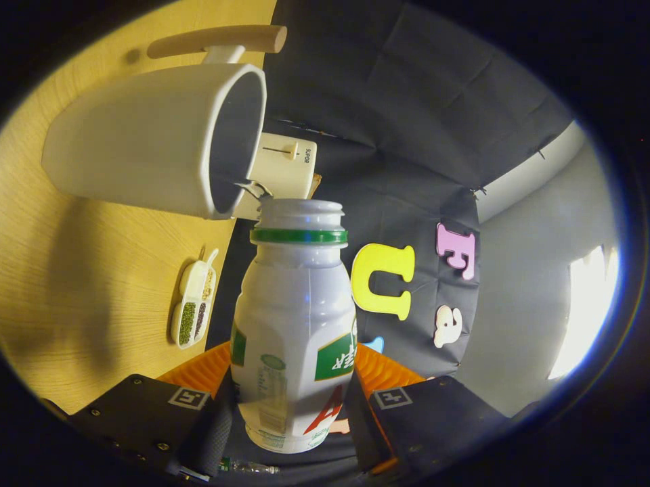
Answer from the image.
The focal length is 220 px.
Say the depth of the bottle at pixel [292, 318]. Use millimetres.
76
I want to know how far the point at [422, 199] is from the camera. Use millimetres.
1132
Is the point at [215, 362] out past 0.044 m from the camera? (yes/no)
yes
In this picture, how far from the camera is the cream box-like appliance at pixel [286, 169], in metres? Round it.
0.40
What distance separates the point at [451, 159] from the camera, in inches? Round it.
46
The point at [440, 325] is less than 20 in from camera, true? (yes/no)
no
